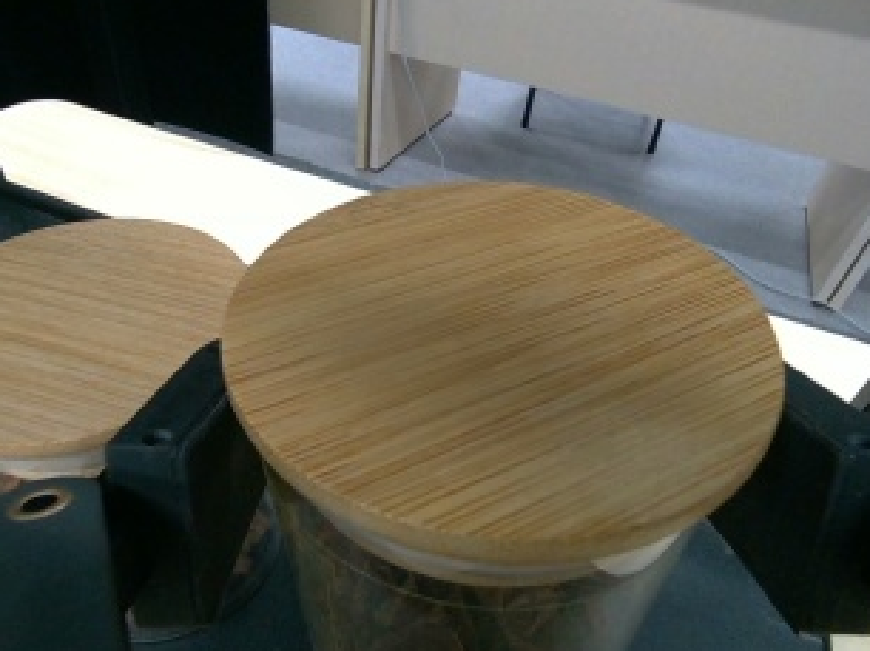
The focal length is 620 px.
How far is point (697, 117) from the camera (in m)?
1.335
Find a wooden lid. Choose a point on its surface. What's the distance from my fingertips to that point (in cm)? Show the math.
Where the fingertips would meet: at (465, 363), depth ≈ 11.2 cm
Wooden lid: at (504, 362), depth ≈ 6.1 cm
Forward = object depth − fingertip depth = 6.1 − 11.2 = -5.1 cm
Right of the fingertips ≈ 0.0 cm
Down from the fingertips ≈ -0.3 cm
Distance = √(forward² + right² + down²) = √((-5.1)² + 0.0² + (-0.3)²) = 5.1 cm
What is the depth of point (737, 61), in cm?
122.9
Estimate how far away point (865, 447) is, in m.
0.063
